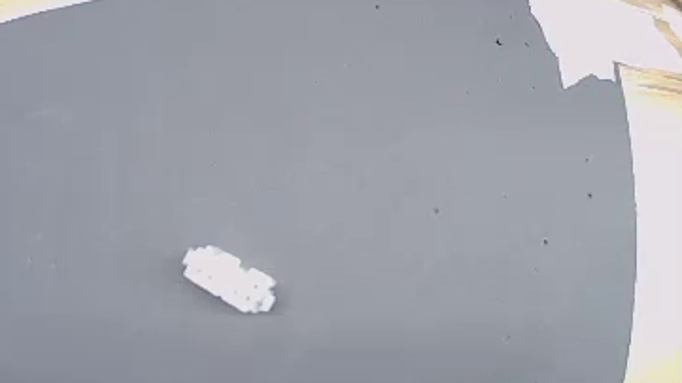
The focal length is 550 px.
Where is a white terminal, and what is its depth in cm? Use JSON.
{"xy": [210, 266], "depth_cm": 16.4}
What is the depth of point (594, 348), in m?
0.158
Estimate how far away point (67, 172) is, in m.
0.195
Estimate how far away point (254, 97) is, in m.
0.191
